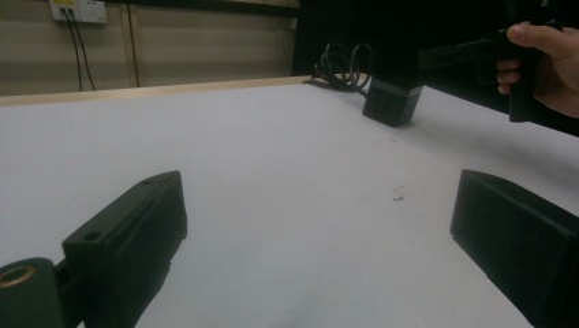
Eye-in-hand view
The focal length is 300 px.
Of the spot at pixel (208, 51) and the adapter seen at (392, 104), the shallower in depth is the adapter seen at (392, 104).
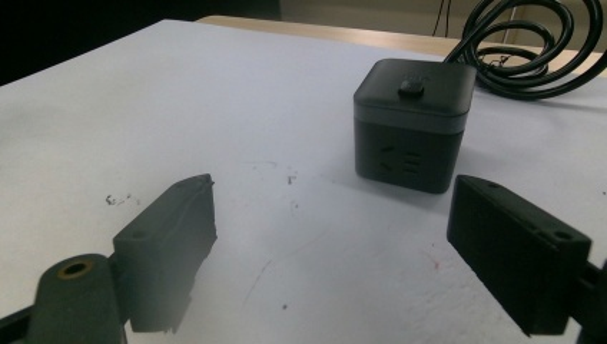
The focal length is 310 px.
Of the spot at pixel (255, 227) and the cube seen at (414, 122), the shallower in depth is the cube seen at (414, 122).
